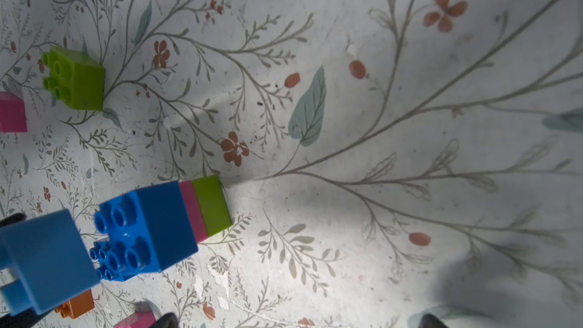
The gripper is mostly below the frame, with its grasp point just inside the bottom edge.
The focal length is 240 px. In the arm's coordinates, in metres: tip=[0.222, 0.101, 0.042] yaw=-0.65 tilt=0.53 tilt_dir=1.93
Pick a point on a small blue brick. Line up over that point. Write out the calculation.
Small blue brick: at (20, 246)
Spot straight below the gripper: (333, 279)
Offset right in the picture ≈ -0.108 m
Offset up in the picture ≈ 0.027 m
Picture right, in the arm's axes = (cos(yaw), sin(yaw)) = (cos(-0.65), sin(-0.65)) = (0.796, -0.605)
Picture up, in the arm's axes = (-sin(yaw), cos(yaw)) = (0.605, 0.796)
Move = offset right × picture right + offset up × picture up = -0.108 × (0.796, -0.605) + 0.027 × (0.605, 0.796) = (-0.070, 0.087) m
Goal = tip + move = (0.222, 0.101) + (-0.070, 0.087) = (0.152, 0.188) m
Distance to move = √((-0.070)² + 0.087²) = 0.112 m
Lined up before moving (within 0.02 m)? 0.112 ≥ 0.02, so no
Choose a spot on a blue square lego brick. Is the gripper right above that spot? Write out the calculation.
Blue square lego brick: at (143, 220)
Spot straight below the gripper: (333, 279)
Offset right in the picture ≈ -0.060 m
Offset up in the picture ≈ 0.037 m
Picture right, in the arm's axes = (cos(yaw), sin(yaw)) = (cos(-0.65), sin(-0.65)) = (0.796, -0.605)
Picture up, in the arm's axes = (-sin(yaw), cos(yaw)) = (0.605, 0.796)
Move = offset right × picture right + offset up × picture up = -0.060 × (0.796, -0.605) + 0.037 × (0.605, 0.796) = (-0.025, 0.066) m
Goal = tip + move = (0.222, 0.101) + (-0.025, 0.066) = (0.197, 0.167) m
Distance to move = √((-0.025)² + 0.066²) = 0.071 m
Lined up (within 0.02 m)? 0.071 ≥ 0.02, so no
